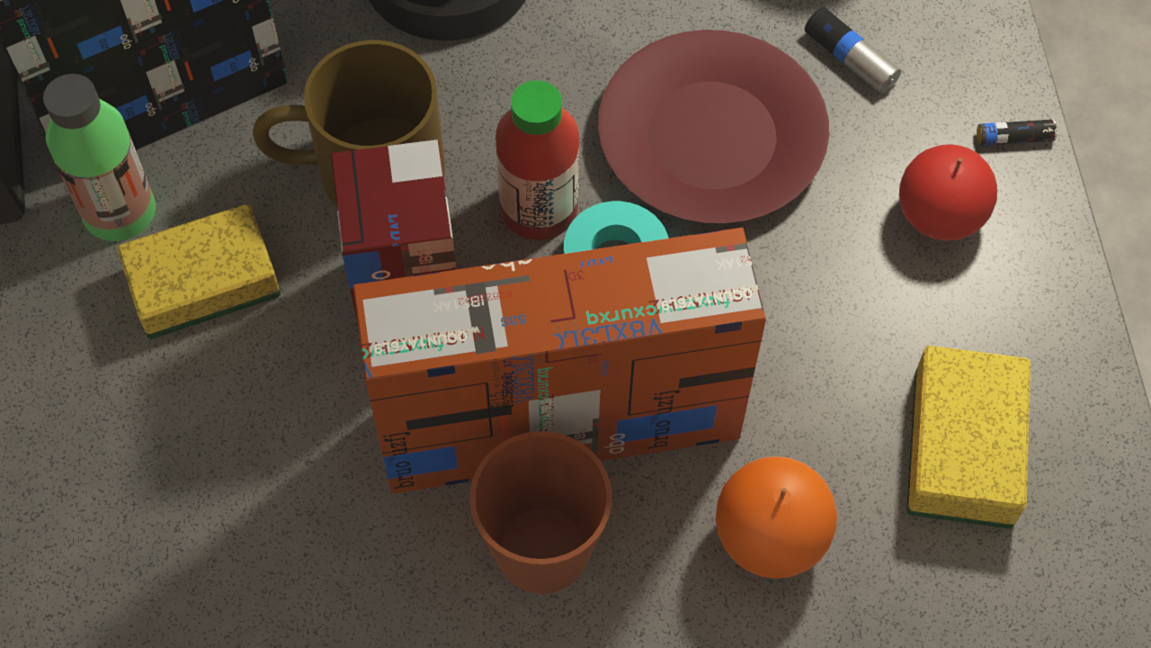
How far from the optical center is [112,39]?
106.3 centimetres

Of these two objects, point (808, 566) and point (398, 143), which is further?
point (398, 143)

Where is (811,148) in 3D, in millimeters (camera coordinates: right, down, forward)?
(154, -114, 1149)

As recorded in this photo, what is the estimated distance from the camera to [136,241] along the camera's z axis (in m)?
1.096

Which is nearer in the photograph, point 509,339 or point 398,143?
point 509,339

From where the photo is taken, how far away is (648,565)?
103.2 cm

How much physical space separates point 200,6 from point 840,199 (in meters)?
0.422

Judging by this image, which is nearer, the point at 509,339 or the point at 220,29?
the point at 509,339

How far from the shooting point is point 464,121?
46.23 inches

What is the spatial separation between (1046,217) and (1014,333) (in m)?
0.090

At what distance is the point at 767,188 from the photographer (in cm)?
113.8

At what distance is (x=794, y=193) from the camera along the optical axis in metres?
1.130

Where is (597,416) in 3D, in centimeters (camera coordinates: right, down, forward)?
(1.3, 5.2, 100.3)

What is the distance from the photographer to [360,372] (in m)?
1.089

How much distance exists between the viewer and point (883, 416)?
107.7 centimetres

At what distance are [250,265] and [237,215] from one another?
0.037m

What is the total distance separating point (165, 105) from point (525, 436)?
35.1 cm
